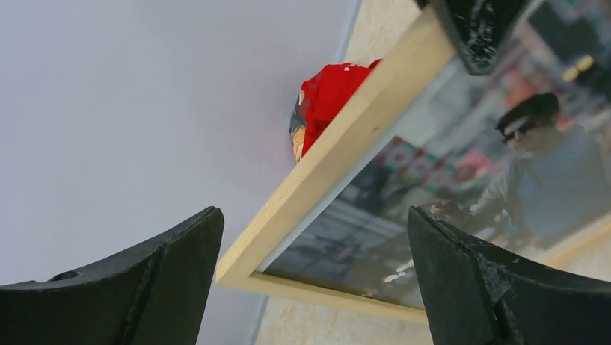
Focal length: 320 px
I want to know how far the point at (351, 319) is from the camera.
That's 54.5 cm.
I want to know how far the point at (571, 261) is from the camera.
That's 35.1 cm.
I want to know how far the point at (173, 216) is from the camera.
That's 58.7 cm.
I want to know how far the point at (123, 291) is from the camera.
That's 7.5 cm.
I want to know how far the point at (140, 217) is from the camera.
That's 55.5 cm.
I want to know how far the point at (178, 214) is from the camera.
That's 59.2 cm.
